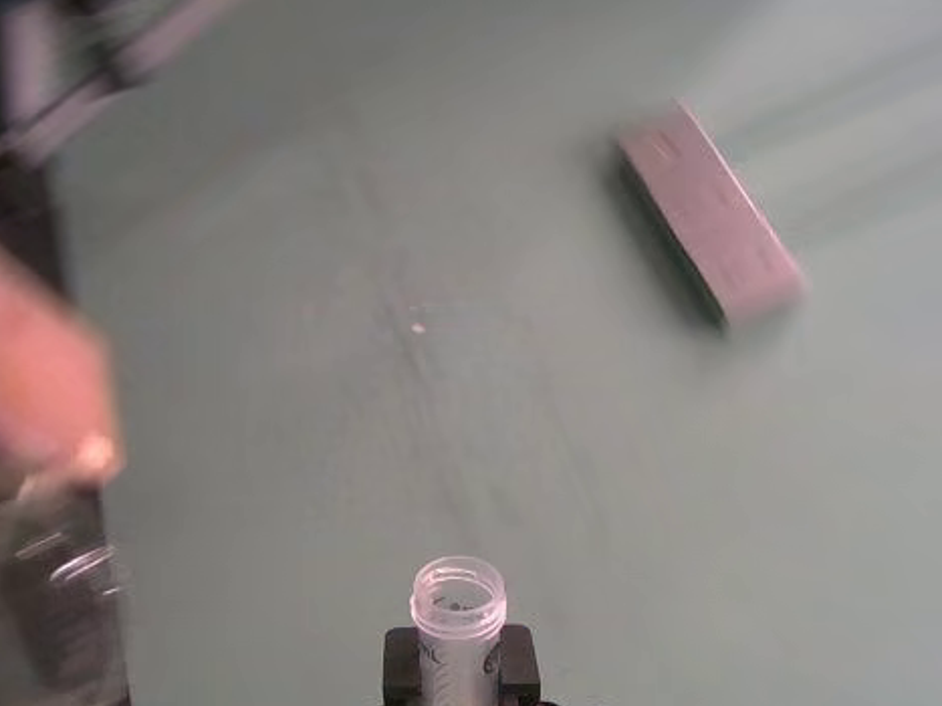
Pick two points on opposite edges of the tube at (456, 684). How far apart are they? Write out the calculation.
Physical span ≈ 1.4 cm
Endpoints: (422, 684), (497, 684)
Span in the image = 497 − 422 = 75 px
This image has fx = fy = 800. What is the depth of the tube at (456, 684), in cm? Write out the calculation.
Distance from the camera = focal length × physical span / span in the image = 800 × 1.4 / 75 = 14.9 cm
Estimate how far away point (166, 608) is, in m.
0.821
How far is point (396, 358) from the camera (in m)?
0.867
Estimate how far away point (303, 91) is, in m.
1.039
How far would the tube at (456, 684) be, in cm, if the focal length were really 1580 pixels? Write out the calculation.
Distance from the camera = focal length × physical span / span in the image = 1580 × 1.4 / 75 = 29.5 cm
